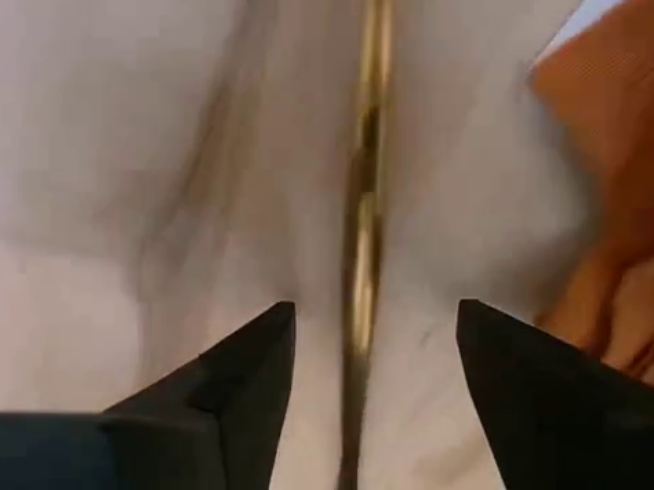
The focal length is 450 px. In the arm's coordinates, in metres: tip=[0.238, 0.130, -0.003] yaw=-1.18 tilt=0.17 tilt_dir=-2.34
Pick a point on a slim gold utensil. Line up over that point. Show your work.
Slim gold utensil: pixel (364, 256)
Where the gripper would land: (379, 320)
Offset right in the picture ≈ -0.004 m
Offset up in the picture ≈ 0.019 m
Picture right, in the arm's axes = (cos(yaw), sin(yaw)) = (cos(-1.18), sin(-1.18)) = (0.381, -0.925)
Picture up, in the arm's axes = (-sin(yaw), cos(yaw)) = (0.925, 0.381)
Move = offset right · picture right + offset up · picture up = -0.004 · (0.381, -0.925) + 0.019 · (0.925, 0.381) = (0.016, 0.011) m
Goal = tip + move = (0.238, 0.130) + (0.016, 0.011) = (0.254, 0.141) m
Length of the move = √(0.016² + 0.011²) = 0.019 m
Lined up before the move (within 0.02 m)? 0.019 < 0.02, so yes
